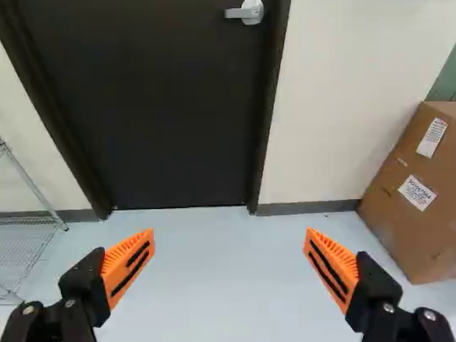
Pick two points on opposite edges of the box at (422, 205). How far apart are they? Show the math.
Physical size ≈ 80.5 cm
Edge pixels: (422, 103), (422, 283)
Size in the image = 283 - 103 = 180 px
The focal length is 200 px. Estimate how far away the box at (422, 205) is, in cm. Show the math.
Distance = focal length · physical size / size in the image = 200 · 80.5 / 180 = 89.4 cm
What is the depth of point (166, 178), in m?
1.156
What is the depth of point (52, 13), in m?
0.685
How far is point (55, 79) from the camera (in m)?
0.818
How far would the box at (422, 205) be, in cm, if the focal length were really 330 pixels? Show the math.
Distance = focal length · physical size / size in the image = 330 · 80.5 / 180 = 147.6 cm
